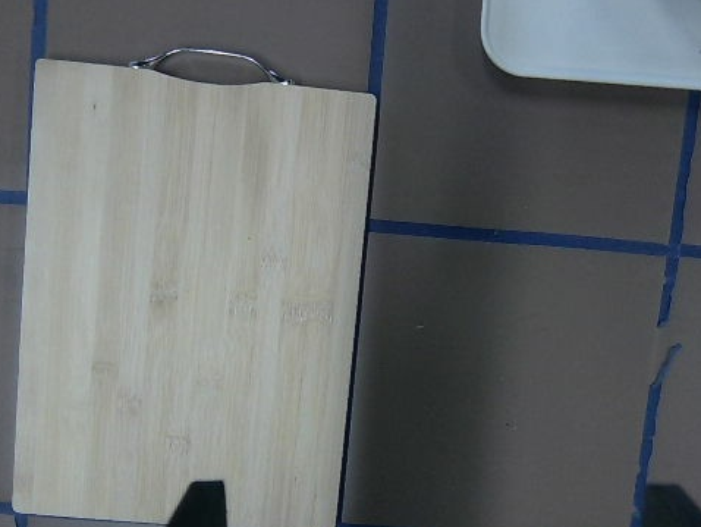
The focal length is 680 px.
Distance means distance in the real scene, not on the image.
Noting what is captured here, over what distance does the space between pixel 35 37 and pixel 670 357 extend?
0.528 metres

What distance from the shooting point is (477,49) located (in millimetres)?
499

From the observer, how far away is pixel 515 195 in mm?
509

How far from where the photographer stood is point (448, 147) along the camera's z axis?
0.505 metres

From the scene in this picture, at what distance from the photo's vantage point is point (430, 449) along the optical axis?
0.527 metres

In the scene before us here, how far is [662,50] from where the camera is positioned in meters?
0.500

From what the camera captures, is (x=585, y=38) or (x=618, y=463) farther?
(x=618, y=463)

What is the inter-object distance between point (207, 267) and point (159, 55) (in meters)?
0.156

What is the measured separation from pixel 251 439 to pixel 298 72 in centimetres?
27.3

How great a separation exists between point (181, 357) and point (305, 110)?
0.201m

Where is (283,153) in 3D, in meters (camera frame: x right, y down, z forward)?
(-0.048, -0.079, 0.491)

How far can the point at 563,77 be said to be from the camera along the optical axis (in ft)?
1.617

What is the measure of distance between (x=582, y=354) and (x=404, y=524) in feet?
0.634

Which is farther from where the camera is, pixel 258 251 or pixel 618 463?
pixel 618 463

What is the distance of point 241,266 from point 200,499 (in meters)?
0.366

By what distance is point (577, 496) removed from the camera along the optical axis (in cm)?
53.2

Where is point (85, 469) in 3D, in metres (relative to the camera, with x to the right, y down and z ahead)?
(-0.197, 0.153, 0.509)

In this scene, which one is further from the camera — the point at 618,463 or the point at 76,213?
the point at 618,463

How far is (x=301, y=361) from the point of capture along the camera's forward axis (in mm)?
506

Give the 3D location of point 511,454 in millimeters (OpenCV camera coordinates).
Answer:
(126, 149, 528)

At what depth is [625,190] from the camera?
510 mm
